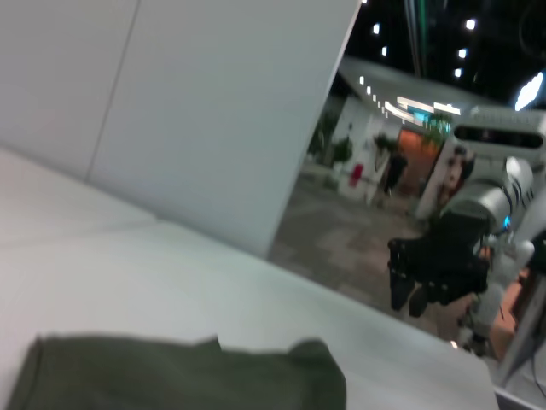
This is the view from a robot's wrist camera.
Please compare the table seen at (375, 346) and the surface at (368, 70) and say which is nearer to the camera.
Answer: table seen at (375, 346)
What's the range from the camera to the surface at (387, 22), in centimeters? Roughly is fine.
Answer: 513
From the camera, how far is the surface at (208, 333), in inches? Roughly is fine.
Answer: 22
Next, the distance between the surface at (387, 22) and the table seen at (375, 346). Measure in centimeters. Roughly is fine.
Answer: 498
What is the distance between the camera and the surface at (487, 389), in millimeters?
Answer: 674
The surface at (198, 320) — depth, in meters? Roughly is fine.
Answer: 0.58
